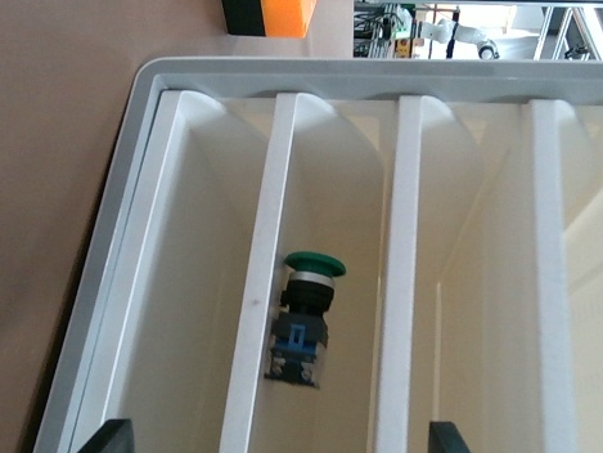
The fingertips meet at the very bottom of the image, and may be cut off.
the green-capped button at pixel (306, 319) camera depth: 292 mm
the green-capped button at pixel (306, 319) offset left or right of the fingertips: 7 mm to the right
